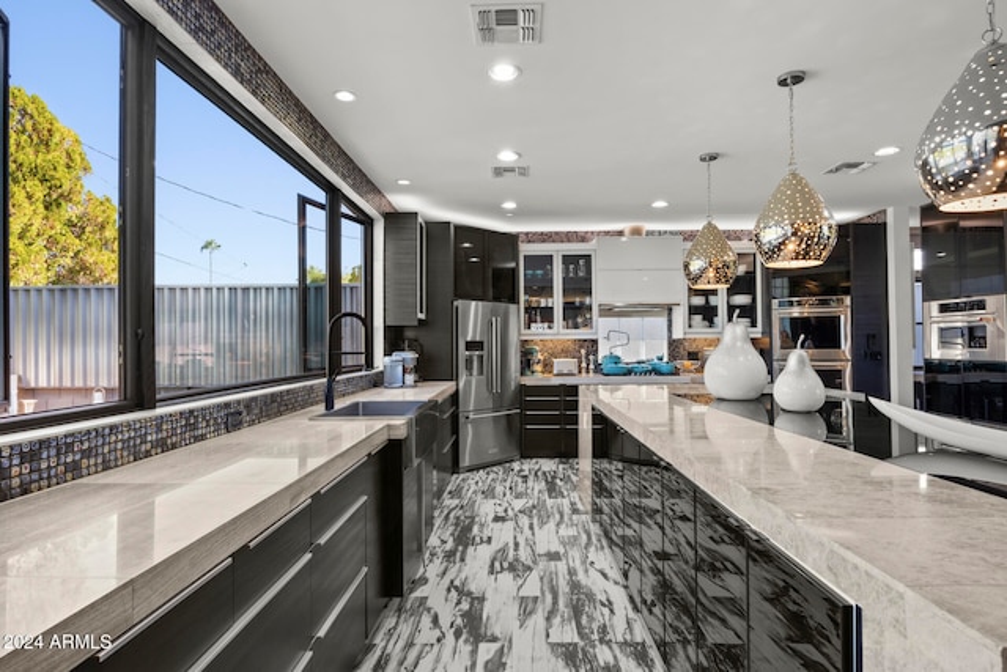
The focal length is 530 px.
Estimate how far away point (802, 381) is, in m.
2.133
